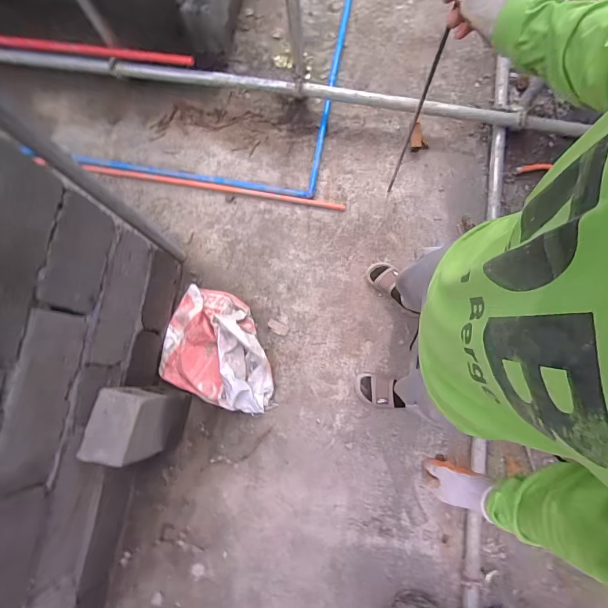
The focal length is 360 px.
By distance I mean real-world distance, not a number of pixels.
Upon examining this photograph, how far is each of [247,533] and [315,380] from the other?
1.872ft

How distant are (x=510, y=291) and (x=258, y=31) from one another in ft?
5.79

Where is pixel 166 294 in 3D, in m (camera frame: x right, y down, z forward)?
(-0.495, -0.035, 1.362)

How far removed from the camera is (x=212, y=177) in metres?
1.53

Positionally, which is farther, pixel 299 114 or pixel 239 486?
pixel 299 114

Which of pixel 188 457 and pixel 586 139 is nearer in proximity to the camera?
pixel 586 139

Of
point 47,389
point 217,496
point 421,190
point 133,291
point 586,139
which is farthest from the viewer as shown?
point 421,190

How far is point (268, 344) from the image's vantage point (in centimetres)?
138.9

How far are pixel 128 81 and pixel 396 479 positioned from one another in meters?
1.86

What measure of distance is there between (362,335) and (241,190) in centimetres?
76.5

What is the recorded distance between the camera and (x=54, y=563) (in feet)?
3.13

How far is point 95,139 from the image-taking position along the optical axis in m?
1.59

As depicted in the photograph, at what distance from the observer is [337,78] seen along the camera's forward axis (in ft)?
5.13

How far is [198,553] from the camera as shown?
4.080 ft

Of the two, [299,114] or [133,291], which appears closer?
[133,291]

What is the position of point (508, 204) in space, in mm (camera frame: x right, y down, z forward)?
(809, -391, 1396)

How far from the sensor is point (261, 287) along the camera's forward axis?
143.8 cm

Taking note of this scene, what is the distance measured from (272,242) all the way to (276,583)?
1.22 meters

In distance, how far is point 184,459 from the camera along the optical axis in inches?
53.13

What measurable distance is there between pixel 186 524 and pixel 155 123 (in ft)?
5.10

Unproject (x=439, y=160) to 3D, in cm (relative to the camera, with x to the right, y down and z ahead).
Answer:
(55.6, -58.2, 146.0)

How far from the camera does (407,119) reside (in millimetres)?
1507

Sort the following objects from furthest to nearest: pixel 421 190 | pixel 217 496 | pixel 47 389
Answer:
1. pixel 421 190
2. pixel 217 496
3. pixel 47 389
